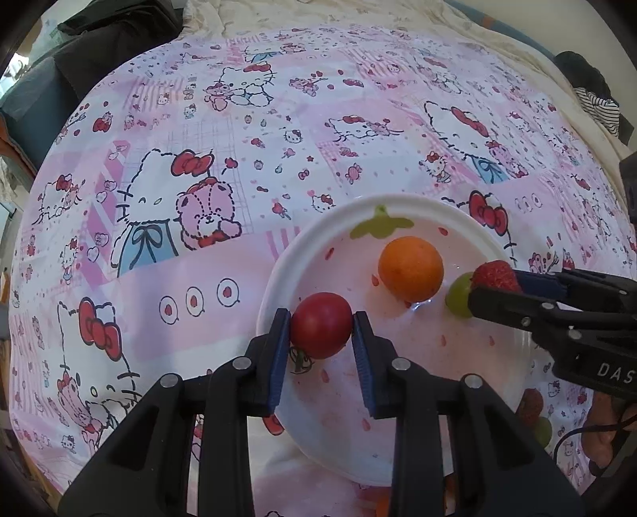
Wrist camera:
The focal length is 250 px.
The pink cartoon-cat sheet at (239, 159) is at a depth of 18.7 centimetres.
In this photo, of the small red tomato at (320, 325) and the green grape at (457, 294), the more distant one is the green grape.
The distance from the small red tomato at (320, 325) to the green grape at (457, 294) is 10.6 centimetres.
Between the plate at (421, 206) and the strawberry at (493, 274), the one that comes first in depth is the strawberry.
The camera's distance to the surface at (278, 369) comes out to 8.2 centimetres.
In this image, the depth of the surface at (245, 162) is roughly 18.7 centimetres.
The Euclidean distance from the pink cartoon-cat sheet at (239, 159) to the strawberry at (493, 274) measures 20.4 centimetres.
